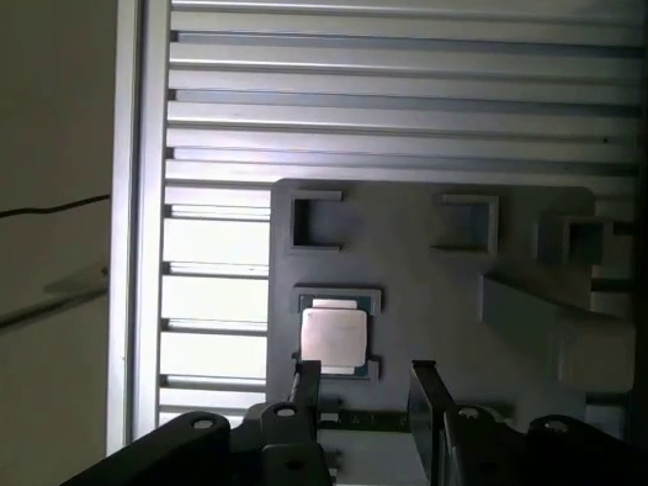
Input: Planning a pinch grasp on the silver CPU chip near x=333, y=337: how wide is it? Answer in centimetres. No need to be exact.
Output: 4 centimetres
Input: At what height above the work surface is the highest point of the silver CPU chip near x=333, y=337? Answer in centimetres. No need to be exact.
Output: 2 centimetres
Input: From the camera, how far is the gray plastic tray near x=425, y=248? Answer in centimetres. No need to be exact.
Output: 33 centimetres
